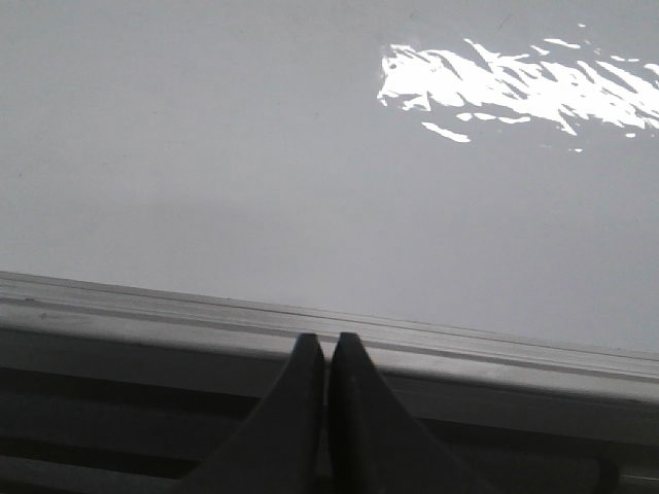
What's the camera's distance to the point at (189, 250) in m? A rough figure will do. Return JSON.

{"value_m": 0.20}

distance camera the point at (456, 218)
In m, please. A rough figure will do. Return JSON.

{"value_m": 0.20}

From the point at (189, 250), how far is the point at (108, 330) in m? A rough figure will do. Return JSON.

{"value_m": 0.04}

